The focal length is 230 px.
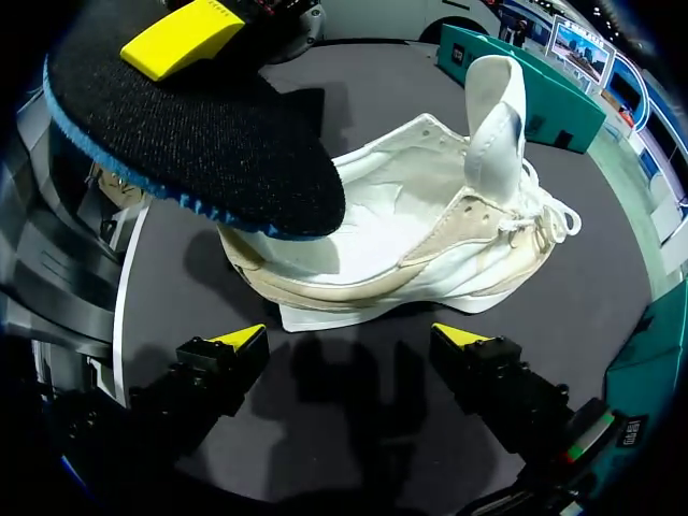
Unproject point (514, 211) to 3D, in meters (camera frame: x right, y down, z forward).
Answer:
(0.090, -0.020, 0.099)

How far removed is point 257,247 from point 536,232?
0.636ft

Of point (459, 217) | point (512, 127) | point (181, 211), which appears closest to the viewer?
point (512, 127)

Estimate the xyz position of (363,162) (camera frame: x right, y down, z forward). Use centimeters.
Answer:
(0.9, -5.2, 13.3)

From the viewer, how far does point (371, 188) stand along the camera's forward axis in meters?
0.15

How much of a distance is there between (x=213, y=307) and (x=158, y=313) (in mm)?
86

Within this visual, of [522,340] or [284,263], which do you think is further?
[522,340]

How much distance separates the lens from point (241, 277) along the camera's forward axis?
0.643 ft

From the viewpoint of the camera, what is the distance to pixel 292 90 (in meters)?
0.37

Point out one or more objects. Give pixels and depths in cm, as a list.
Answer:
- insole (205, 141): 4.3 cm

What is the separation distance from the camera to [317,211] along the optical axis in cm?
7.4

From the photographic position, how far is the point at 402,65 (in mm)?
437

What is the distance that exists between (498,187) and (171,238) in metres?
0.33

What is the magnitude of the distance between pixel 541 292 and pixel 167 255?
0.43 meters

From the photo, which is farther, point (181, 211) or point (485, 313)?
point (181, 211)

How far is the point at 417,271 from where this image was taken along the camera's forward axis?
0.10 meters

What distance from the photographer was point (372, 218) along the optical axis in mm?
166

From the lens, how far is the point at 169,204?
0.833 ft
